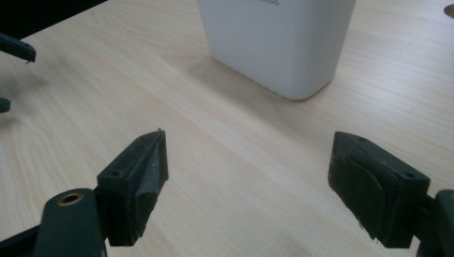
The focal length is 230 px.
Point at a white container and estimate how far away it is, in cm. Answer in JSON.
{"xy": [276, 39], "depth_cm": 18.1}
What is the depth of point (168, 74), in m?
0.28
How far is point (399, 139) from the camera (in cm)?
18.2
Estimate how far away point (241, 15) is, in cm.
19.3
